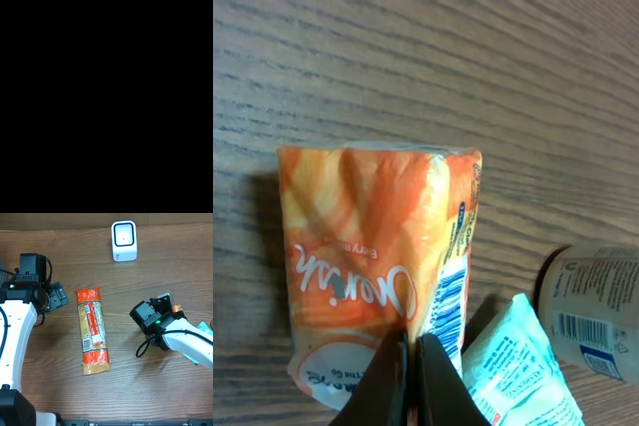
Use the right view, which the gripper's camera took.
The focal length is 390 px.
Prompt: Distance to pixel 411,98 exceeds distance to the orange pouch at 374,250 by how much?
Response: How much farther pixel 411,98 is than the orange pouch at 374,250 from the camera: 7 centimetres.

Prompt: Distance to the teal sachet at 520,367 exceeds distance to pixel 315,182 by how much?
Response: How much farther the teal sachet at 520,367 is than pixel 315,182 from the camera: 7 centimetres.

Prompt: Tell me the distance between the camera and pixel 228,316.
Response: From the look of it, pixel 228,316 is 12 centimetres from the camera.

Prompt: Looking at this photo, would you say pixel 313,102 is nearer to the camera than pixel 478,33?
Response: Yep

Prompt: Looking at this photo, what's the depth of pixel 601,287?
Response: From where the picture was taken, pixel 601,287 is about 18 centimetres away.

